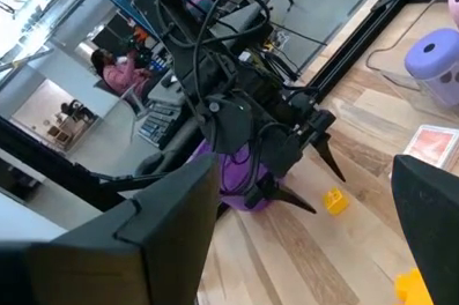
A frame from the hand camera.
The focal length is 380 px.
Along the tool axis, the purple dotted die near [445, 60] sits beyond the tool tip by 15.0 inches.
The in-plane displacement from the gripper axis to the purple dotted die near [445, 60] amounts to 8.4 inches to the right and 2.5 inches down.
